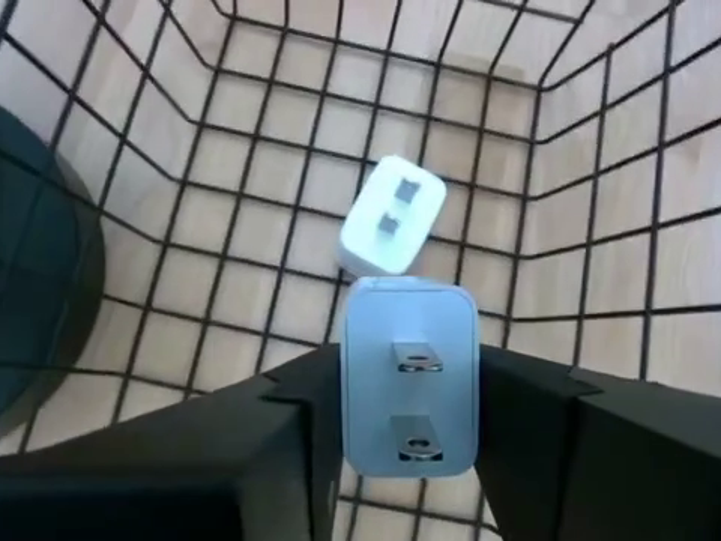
(1) what depth is the small white plug cube at (409, 377) at
In centimetres, please. No need to be exact. Leave out the unit.
Solution: 9
(2) what depth is the spot at pixel (265, 229) at
In centimetres, please. No need to be exact. Leave out the unit.
Solution: 21
(3) what depth is the spot at pixel (533, 129) at
In centimetres, please. No need to be exact. Leave out the unit.
Solution: 23
(4) what depth is the spot at pixel (241, 212) at
In centimetres, please. No need to be exact. Leave out the unit.
Solution: 21
(5) what depth is the spot at pixel (149, 42) at
In centimetres, please. No need to be exact. Leave out the unit.
Solution: 23
